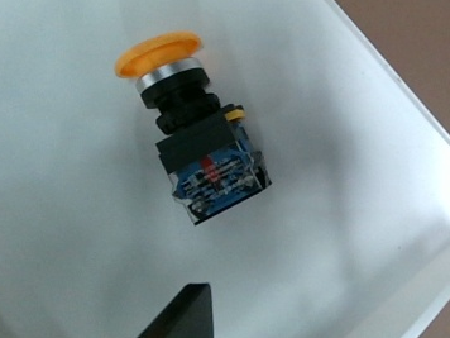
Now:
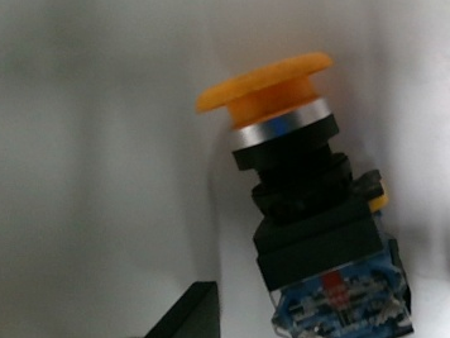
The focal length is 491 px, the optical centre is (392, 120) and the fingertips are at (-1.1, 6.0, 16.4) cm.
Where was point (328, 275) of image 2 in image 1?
[203, 160]
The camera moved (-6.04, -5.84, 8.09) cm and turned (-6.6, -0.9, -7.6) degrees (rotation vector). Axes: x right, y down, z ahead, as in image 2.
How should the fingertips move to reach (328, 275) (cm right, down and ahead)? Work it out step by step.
In image 1: (203, 160)
Lens distortion: small
With the camera's turn undone = (203, 160) rotated by (6.6, 0.9, 7.6) degrees = (212, 79)
Shift in y = 79 − 275 = -196 px
Pixels from centre = 79 − 120 = -41 px
Depth = (focal length × move down − pixels from centre × move ahead) / shift = (491 × (-5.84) − (-41) × 8.09) / (-196) = (-2867.44 − (-331.69)) / (-196) = -2535.75 / (-196) = 12.9 cm
Right of the camera = (x − centre x) × depth / focal length = (328 − 392) × 12.9 / 491 = -1.7 cm
Down from the camera = (y − centre y) × depth / focal length = (275 − 120) × 12.9 / 491 = 4.1 cm
From the fingertips = (right, down, depth) − fingertips = (-1.7, 4.1, 12.9) − (-1.1, 6.0, 16.4) = (-0.6, -1.9, -3.5) cm
Between the fingers? no
